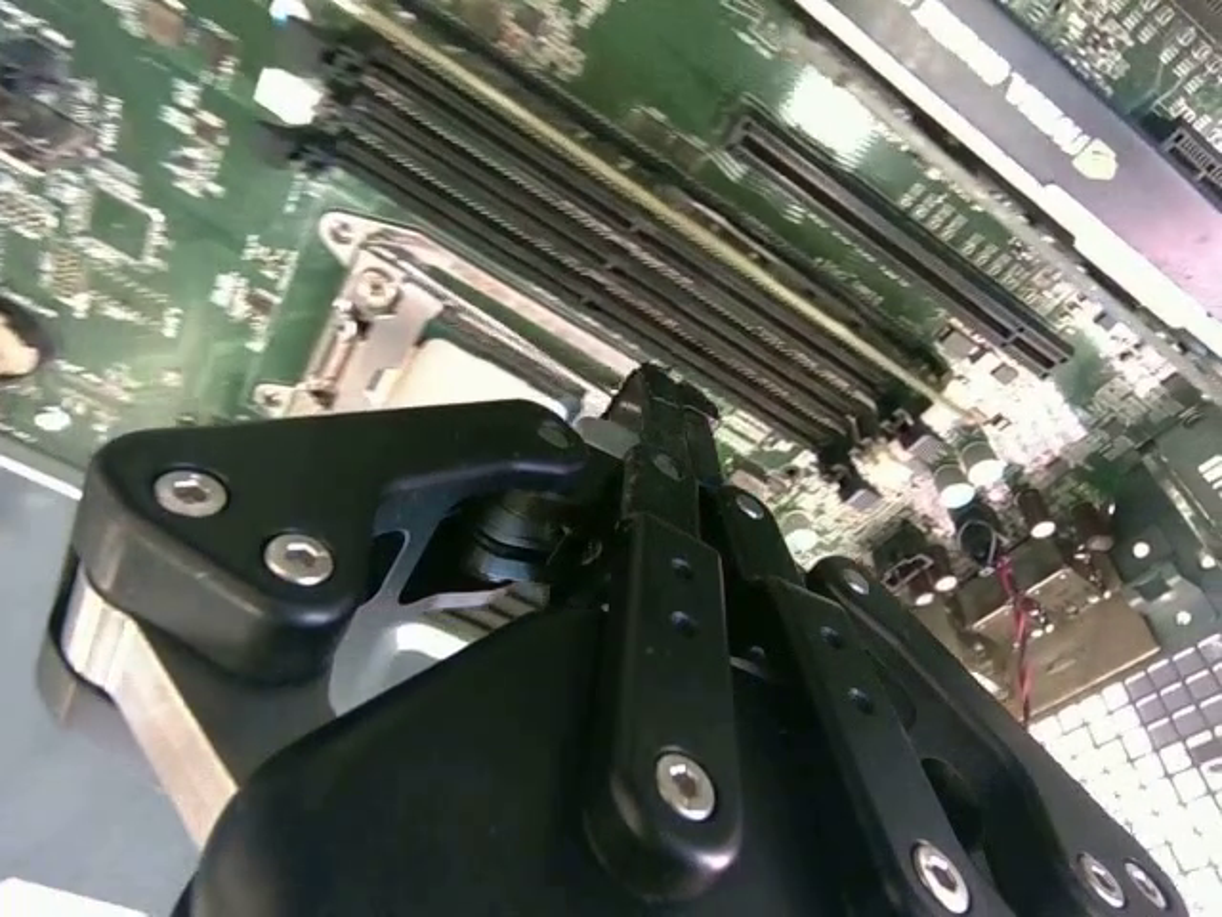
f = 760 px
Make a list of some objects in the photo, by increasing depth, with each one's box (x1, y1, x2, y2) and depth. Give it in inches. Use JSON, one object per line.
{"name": "green motherboard", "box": [0, 0, 1222, 560], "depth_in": 7.1}
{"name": "red and black wire", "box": [997, 554, 1039, 728], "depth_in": 8.0}

